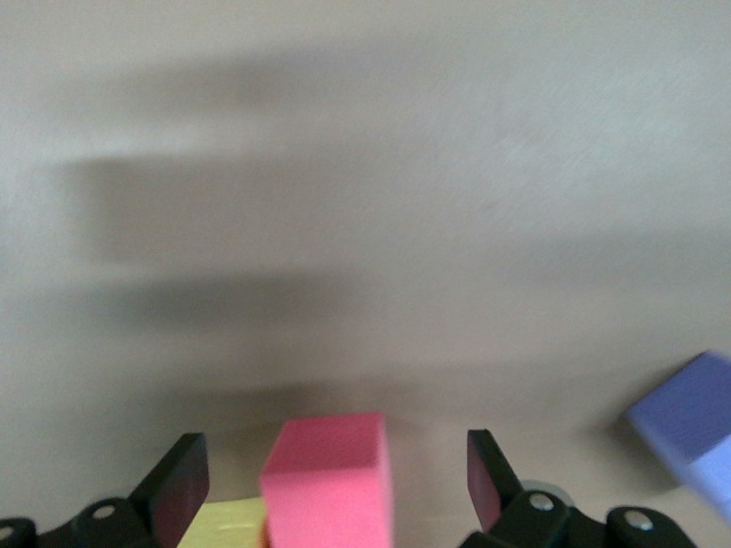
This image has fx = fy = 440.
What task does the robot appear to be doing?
It seems to be picking up or arranging colored blocks.

Fingertips to the yellow block at (223, 525), what's the distance, in centimeters? Round it.
15 cm

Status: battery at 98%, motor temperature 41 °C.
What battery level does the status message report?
The battery level is 98%.

How far from the tips of my gripper is the pink-red block at (328, 478), in centimeters? Round it.
6 cm

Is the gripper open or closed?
The gripper is open, with a gap between its two black fingers.

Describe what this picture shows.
Two black gripper fingers are at the bottom edge of the view, with a pink block and part of a yellow one between them and a blue block off to the right, all against a plain pale surface with soft shadows.

